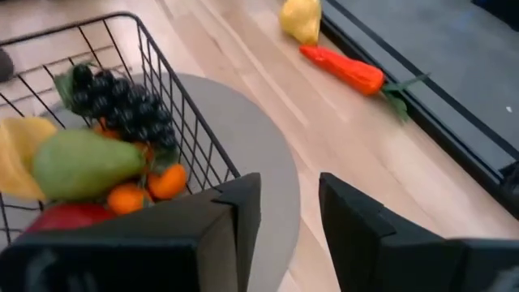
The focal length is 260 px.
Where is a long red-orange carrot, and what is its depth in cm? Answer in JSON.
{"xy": [358, 73], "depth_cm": 42.2}
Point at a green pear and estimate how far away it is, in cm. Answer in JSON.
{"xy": [85, 161], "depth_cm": 24.9}
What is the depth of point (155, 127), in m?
0.277
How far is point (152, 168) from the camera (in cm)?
29.0
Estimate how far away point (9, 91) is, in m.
0.377
